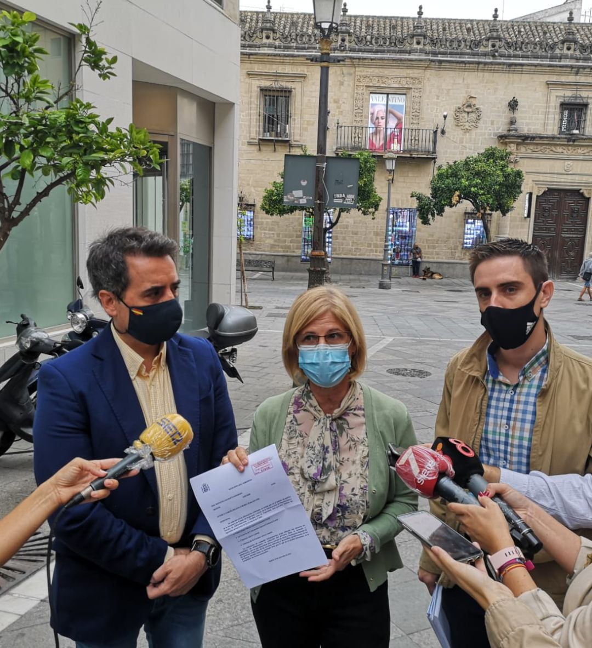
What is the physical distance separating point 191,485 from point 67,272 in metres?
6.06

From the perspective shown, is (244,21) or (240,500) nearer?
(240,500)

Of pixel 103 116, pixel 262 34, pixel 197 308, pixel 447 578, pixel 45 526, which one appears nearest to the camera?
pixel 447 578

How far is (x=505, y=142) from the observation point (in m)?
27.8

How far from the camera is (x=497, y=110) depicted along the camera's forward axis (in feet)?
90.6

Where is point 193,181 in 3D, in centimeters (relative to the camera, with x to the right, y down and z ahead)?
(-181, -251, 1066)

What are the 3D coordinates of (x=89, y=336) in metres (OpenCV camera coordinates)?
(-1.71, 0.10, 5.02)

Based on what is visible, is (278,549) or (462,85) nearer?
(278,549)

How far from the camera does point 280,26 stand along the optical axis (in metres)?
28.8

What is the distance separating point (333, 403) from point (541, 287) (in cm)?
86

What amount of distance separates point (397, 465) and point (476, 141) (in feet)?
94.6

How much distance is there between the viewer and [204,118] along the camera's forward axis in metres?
10.4

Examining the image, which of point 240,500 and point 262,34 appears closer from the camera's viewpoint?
point 240,500

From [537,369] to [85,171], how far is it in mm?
2284

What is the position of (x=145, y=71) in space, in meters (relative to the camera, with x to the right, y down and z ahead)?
(-2.11, -3.54, 8.48)

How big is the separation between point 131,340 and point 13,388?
3532 millimetres

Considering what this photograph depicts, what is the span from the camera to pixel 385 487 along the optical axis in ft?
6.98

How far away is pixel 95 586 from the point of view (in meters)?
1.94

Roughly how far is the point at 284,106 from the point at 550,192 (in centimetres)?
1299

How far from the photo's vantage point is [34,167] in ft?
9.86

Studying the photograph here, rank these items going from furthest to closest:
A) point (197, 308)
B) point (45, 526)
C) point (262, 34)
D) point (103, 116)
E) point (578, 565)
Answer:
point (262, 34)
point (197, 308)
point (103, 116)
point (45, 526)
point (578, 565)

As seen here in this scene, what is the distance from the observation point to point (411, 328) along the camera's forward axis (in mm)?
13758

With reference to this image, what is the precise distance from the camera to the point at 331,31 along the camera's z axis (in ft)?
24.2
